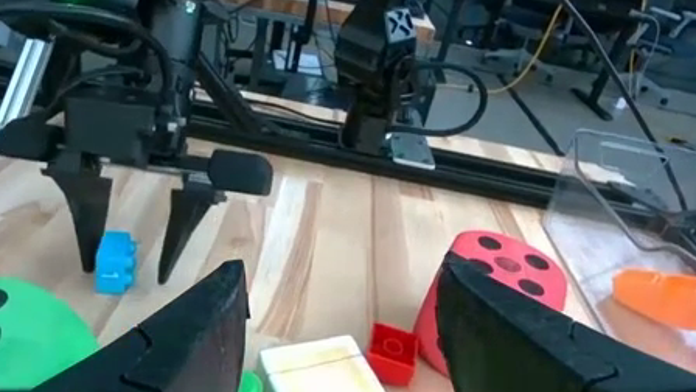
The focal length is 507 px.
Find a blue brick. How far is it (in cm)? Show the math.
Position in the image: (118, 256)
Opposite edges: (113, 295), (117, 231)
Span in pixels = √((117 - 113)² + (295 - 231)²) = 64 px
Physical span ≈ 4.5 cm
Distance from the camera = focal length × physical span / span in pixels = 507 × 4.5 / 64 = 35.6 cm
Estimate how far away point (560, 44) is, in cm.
414.9
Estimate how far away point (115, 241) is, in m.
0.362
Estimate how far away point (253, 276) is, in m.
0.407
